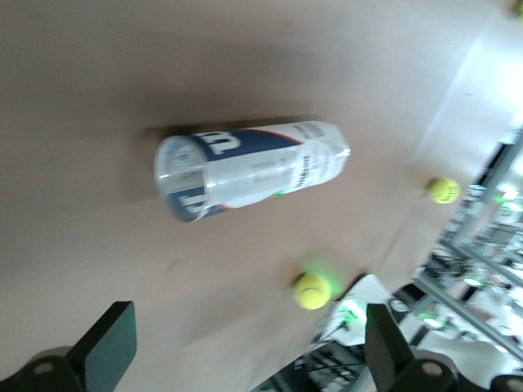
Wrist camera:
The tennis can at x=250, y=168 is located 193 mm from the end effector's fingertips.
